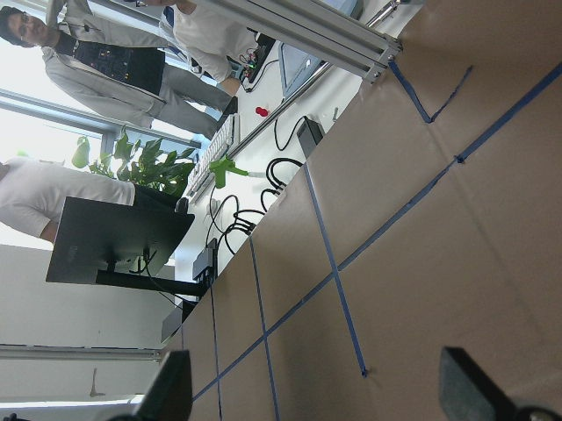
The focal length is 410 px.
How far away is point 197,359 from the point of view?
1.070 metres

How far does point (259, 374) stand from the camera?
0.777 meters

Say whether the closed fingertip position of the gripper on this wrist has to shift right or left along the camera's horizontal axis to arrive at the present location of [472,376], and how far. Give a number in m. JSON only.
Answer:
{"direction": "right", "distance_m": 0.045}

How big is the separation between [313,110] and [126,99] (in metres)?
1.424

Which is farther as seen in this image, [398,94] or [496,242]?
[398,94]

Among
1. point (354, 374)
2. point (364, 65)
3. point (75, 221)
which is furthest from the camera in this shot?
point (75, 221)

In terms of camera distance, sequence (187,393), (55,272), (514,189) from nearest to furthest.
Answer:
(187,393) → (514,189) → (55,272)

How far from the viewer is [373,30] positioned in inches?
22.21

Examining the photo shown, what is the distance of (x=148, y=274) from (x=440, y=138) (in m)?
0.993

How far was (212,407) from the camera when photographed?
3.056 feet

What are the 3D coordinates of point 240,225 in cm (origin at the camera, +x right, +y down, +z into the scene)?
(-11.4, 4.1, 109.1)

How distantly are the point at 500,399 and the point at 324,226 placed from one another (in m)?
0.567

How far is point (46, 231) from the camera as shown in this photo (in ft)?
5.501

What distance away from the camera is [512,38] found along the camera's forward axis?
17.22 inches

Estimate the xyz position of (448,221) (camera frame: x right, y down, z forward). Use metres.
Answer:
(0.189, 0.012, 0.466)

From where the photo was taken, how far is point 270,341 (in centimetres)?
76.0

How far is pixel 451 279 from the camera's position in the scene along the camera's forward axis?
44.9 centimetres

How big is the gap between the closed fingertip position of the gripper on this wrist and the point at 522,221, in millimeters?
323

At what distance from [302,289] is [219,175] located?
56.2 cm

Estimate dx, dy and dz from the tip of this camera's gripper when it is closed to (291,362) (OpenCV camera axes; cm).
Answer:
(0.2, 20.0, 53.0)

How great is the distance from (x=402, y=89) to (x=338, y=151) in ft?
0.493

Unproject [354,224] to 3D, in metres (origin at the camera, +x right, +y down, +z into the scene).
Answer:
(0.107, 0.022, 0.611)

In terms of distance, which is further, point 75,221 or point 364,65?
point 75,221

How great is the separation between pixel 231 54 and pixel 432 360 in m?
1.427

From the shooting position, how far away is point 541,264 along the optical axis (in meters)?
0.371

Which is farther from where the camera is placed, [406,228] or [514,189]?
[406,228]

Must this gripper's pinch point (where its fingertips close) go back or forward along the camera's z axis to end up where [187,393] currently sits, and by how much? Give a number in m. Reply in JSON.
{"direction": "back", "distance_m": 0.021}
